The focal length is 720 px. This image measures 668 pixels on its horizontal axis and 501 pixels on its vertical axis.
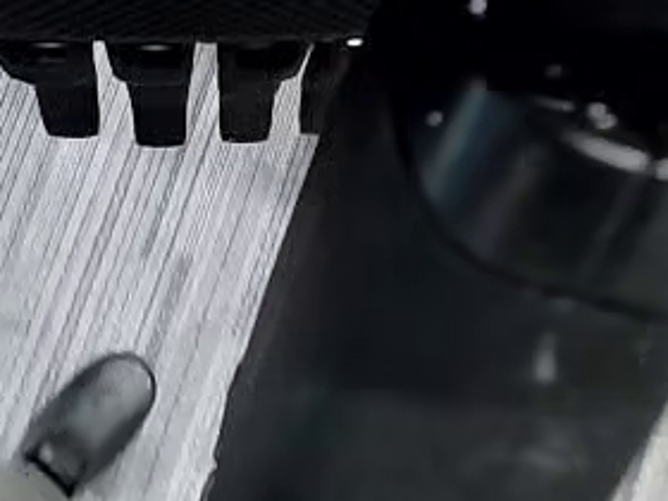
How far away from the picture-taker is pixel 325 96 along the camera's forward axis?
0.152 meters

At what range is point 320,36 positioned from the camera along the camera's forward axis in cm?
8.6

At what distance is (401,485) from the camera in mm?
60

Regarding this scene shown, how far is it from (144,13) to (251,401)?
1.70 inches

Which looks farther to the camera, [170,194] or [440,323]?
[170,194]

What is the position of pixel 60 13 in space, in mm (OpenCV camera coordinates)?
(-30, -27, 76)

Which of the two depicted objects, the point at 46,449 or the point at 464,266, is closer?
the point at 464,266

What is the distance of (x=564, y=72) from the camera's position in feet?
0.160

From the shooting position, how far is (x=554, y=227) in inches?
1.94

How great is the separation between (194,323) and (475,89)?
57.6 cm

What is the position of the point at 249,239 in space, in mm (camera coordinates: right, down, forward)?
(-75, -9, 624)

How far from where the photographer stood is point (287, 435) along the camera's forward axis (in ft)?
0.203

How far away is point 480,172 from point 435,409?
19mm

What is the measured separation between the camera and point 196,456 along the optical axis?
23.58 inches

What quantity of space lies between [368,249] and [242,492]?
29 mm

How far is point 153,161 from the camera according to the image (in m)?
0.603

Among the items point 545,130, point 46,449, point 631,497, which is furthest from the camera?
point 631,497

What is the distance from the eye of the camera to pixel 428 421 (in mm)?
57

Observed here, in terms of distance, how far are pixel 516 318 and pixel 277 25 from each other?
1.74 inches

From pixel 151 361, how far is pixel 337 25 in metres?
0.549

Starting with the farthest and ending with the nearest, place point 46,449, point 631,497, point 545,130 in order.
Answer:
1. point 631,497
2. point 46,449
3. point 545,130

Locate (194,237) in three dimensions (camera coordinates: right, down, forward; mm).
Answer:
(-120, -11, 609)

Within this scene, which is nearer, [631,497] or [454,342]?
[454,342]
